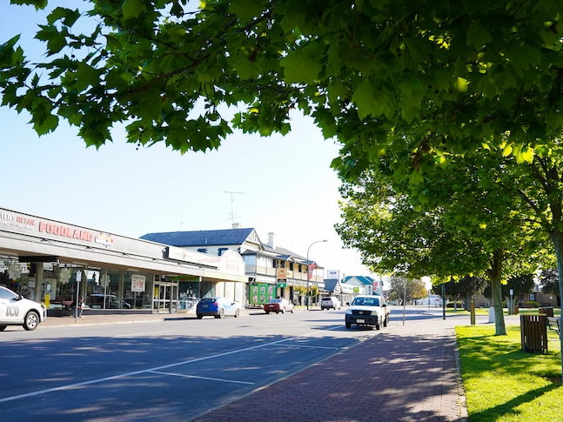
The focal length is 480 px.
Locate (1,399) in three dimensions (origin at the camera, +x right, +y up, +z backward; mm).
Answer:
(-4066, -2739, -6859)

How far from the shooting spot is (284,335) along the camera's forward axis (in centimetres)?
2003

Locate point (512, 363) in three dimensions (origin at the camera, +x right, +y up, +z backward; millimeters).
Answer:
(5528, -3639, -11602)

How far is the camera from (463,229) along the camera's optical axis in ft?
34.8

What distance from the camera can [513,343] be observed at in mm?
16498

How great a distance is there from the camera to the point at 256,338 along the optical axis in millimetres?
18326

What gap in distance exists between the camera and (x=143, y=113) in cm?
383

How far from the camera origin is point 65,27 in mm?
3607

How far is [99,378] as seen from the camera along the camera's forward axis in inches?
348

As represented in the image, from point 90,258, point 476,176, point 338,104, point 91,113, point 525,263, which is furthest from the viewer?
point 90,258

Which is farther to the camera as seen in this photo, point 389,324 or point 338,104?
point 389,324

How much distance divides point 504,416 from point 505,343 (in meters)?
11.3

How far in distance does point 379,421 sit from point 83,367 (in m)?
6.57

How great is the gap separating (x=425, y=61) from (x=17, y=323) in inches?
763

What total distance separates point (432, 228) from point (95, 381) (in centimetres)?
1495

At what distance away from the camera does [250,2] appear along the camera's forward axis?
268cm

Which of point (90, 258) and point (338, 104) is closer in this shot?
point (338, 104)

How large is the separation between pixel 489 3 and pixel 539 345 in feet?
44.1

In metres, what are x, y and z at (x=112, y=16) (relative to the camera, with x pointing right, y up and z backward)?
(-1.43, 1.65, -4.02)

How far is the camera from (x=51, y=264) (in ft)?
92.0

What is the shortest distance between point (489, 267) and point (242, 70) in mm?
20526

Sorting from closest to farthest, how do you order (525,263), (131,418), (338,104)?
1. (338,104)
2. (131,418)
3. (525,263)
